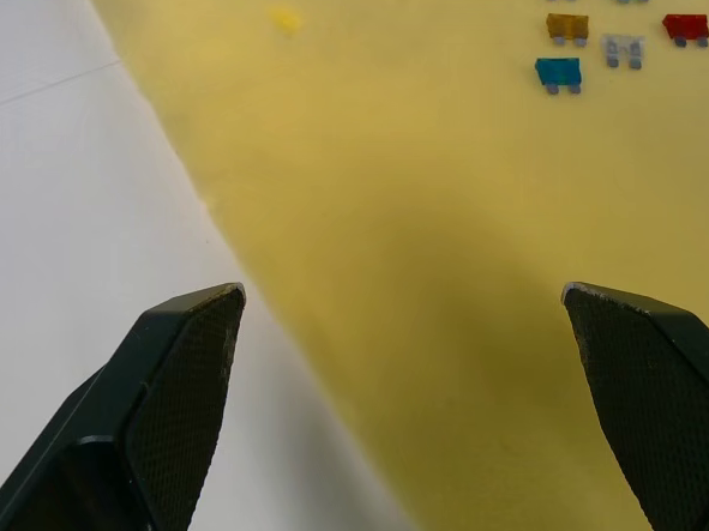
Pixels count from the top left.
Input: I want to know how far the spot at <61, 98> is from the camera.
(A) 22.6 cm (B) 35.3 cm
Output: (A) 22.6 cm
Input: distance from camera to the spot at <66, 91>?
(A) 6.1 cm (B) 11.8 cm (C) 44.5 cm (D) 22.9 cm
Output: (D) 22.9 cm
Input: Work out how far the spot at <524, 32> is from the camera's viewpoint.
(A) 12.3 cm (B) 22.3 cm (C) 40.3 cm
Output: (B) 22.3 cm
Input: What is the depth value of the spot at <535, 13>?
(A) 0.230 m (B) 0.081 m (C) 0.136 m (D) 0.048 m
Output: (A) 0.230 m
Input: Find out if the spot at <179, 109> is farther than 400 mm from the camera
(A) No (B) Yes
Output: (A) No
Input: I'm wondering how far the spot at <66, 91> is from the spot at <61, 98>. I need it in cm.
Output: 0.6 cm.
